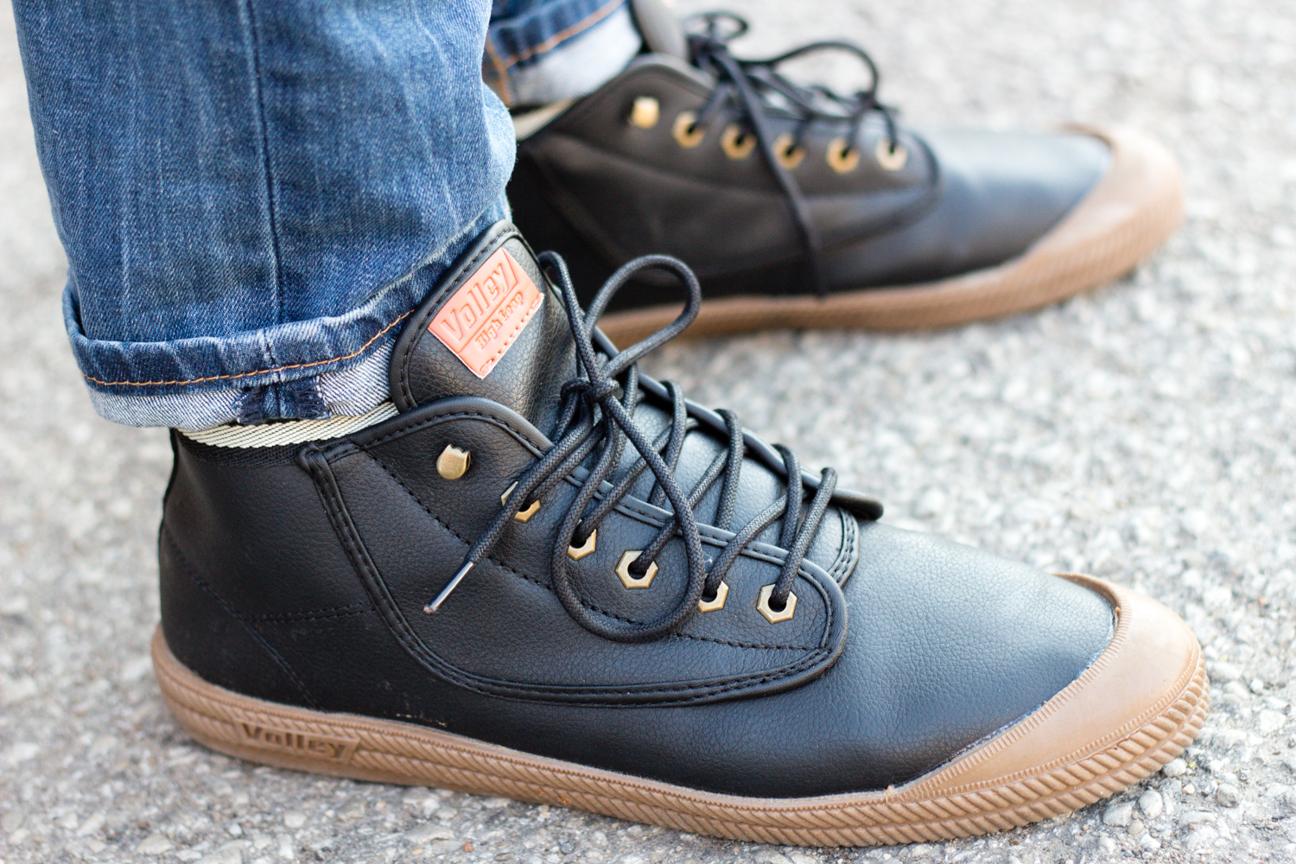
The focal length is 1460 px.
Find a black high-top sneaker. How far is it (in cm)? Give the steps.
Position in the image: (635, 604)
Edge pixels: (168, 503), (1195, 728)
Size in the image = sqrt((1195 - 168)^2 + (728 - 503)^2) = 1051 px
True size: about 29.3 cm
Depth = focal length * true size / size in the image = 1460 * 29.3 / 1051 = 40.7 cm
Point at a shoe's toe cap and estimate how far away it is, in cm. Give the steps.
Position in the image: (1091, 721)
Edge pixels: (915, 798), (1197, 645)
Size in the image = sqrt((1197 - 915)^2 + (798 - 645)^2) = 321 px
True size: about 8.8 cm
Depth = focal length * true size / size in the image = 1460 * 8.8 / 321 = 40.0 cm
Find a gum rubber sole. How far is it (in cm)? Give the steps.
Position in the image: (705, 810)
Edge pixels: (176, 716), (1164, 763)
Size in the image = sqrt((1164 - 176)^2 + (763 - 716)^2) = 989 px
True size: about 27.9 cm
Depth = focal length * true size / size in the image = 1460 * 27.9 / 989 = 41.2 cm
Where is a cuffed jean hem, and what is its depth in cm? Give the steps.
Position in the image: (262, 362)
Edge pixels: (91, 401), (507, 214)
Size in the image = sqrt((507 - 91)^2 + (401 - 214)^2) = 456 px
True size: about 11.8 cm
Depth = focal length * true size / size in the image = 1460 * 11.8 / 456 = 37.8 cm
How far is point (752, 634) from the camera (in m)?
0.405
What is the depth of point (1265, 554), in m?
0.491
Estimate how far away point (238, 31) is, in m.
0.343
